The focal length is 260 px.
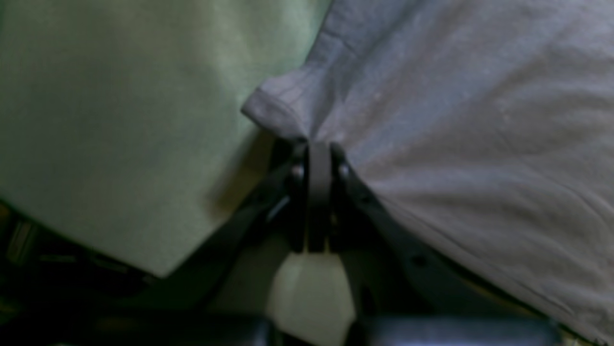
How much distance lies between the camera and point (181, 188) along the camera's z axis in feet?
0.50

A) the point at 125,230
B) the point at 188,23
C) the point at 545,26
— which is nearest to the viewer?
the point at 125,230

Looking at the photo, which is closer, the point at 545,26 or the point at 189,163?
the point at 189,163

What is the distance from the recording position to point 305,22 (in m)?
0.18

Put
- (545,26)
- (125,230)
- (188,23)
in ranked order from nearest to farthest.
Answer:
(125,230) < (188,23) < (545,26)

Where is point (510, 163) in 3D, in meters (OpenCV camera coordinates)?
(0.142, -0.009, 0.186)

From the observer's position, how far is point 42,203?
0.14m

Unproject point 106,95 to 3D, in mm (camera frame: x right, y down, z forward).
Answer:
(-122, -47, 153)

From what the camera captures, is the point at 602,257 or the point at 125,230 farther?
the point at 602,257

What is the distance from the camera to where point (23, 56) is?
0.485 ft

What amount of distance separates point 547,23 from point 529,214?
157 mm

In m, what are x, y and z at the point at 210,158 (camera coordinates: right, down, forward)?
(-0.061, -0.010, 0.157)

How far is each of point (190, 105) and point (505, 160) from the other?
0.715ft

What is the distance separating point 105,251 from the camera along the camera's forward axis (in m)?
0.14

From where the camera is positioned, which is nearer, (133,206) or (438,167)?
(133,206)

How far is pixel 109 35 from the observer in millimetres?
158

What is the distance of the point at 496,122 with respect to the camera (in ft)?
0.61

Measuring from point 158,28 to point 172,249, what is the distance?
13.8 centimetres

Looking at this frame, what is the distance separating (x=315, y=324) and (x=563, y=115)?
0.775 ft

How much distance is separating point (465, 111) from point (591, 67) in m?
0.13

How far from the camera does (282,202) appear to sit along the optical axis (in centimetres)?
8.6

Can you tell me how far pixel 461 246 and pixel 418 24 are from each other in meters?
0.15

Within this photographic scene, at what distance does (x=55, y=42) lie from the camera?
6.00 inches
